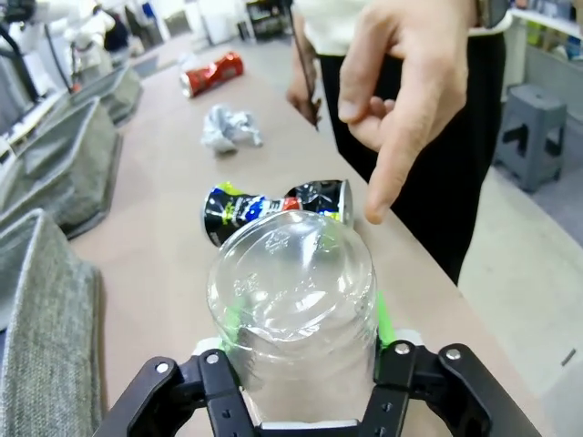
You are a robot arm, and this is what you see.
Prompt: How much is the distance from pixel [148, 301] to pixel [16, 323] in cm? Roughly is fine.
Response: Around 12 cm

Prompt: What's the distance to pixel [148, 301] from the camera position in cm? Roughly is fine.
Response: Around 26 cm

Prompt: Which is at less depth: pixel [127, 284] or pixel [263, 128]?
Response: Pixel [127, 284]

Prompt: Order pixel [16, 323] and pixel [189, 256] by distance to the camera: which is closest?
Response: Pixel [16, 323]

